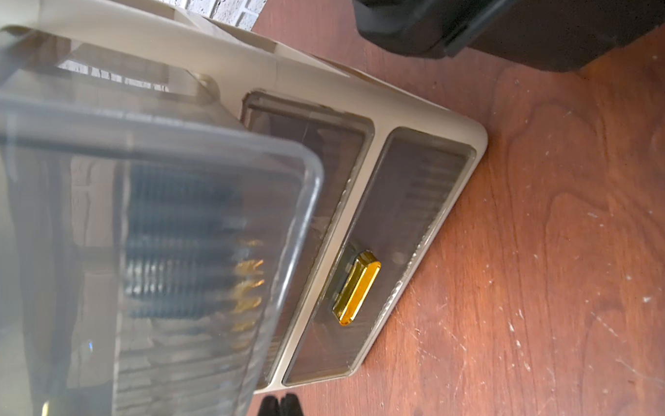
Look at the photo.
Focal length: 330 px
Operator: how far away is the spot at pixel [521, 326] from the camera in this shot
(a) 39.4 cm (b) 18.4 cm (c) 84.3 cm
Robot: b
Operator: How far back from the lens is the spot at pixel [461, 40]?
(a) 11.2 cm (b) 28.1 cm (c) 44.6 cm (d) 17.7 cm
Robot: a
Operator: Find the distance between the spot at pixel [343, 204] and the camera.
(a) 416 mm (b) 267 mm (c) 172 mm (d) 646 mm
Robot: c
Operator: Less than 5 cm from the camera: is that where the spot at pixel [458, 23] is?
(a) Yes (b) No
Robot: b
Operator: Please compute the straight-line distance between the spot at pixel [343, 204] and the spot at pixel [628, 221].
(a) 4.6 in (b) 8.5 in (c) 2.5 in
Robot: a
